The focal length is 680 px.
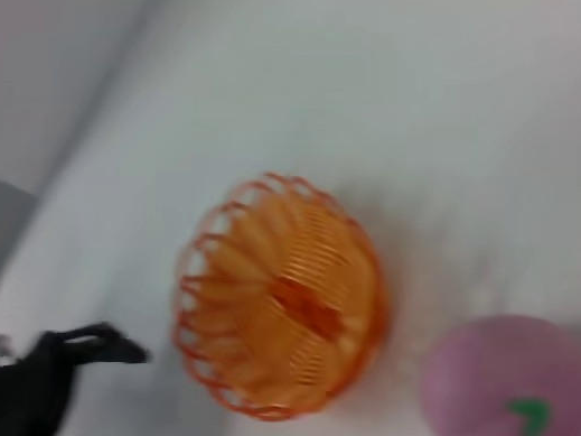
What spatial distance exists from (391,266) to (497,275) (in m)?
0.067

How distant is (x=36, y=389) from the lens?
39.8 centimetres

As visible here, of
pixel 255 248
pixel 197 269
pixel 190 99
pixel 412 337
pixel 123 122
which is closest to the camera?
pixel 412 337

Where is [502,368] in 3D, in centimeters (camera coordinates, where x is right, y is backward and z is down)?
(7.6, -24.4, 5.4)

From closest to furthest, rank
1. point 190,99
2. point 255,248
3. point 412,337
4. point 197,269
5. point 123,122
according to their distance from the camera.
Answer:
point 412,337
point 255,248
point 197,269
point 190,99
point 123,122

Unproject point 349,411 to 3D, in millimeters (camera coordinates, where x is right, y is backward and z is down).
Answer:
(30, -347, 100)

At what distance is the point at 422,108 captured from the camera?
1.352ft

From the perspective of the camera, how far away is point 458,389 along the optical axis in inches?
9.82

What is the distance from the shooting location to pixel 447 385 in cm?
25.4

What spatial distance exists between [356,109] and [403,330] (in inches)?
6.86

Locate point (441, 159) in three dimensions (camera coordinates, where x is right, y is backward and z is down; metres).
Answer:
(0.085, -0.380, -0.033)

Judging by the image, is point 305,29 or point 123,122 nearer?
point 305,29

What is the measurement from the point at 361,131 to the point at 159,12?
48.3 centimetres

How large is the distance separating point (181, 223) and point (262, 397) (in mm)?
236

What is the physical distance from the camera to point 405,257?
366 millimetres

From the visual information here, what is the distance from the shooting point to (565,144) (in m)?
0.326

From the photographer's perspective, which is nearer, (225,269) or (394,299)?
(394,299)

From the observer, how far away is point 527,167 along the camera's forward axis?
0.336 metres

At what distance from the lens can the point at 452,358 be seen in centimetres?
25.6

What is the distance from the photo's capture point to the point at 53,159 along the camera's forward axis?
2.753ft

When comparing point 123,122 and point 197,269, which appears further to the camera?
point 123,122

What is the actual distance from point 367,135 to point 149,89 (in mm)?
381

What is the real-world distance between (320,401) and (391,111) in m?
0.194
